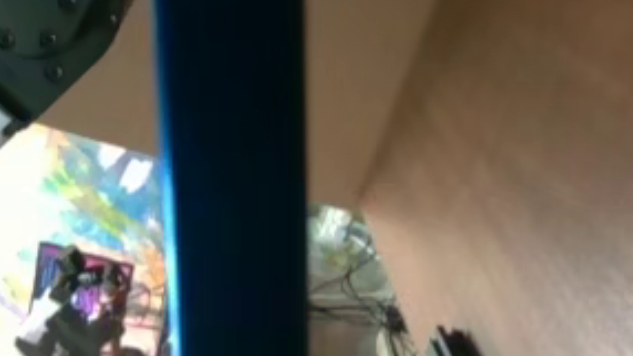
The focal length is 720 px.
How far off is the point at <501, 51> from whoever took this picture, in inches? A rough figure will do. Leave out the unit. 25
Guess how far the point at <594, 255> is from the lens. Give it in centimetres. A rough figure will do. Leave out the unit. 45
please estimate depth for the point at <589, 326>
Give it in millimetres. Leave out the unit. 440
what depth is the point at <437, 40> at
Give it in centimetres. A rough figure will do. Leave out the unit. 78
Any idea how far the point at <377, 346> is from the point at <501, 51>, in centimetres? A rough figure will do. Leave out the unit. 205
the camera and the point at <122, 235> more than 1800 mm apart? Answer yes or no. Yes
